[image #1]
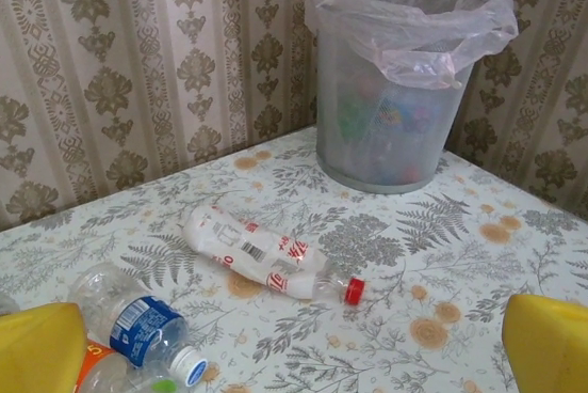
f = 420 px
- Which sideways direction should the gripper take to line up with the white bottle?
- left
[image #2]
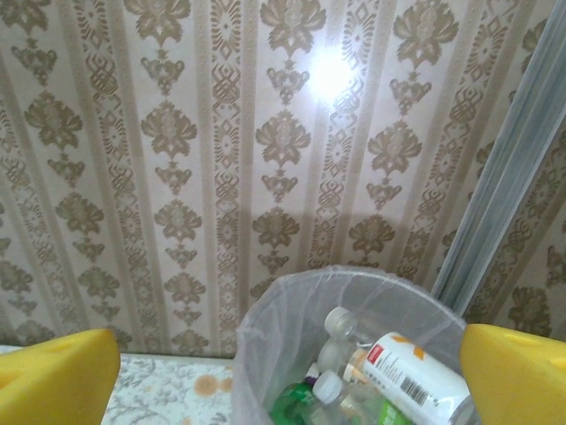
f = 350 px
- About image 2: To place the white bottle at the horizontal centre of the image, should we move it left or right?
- left
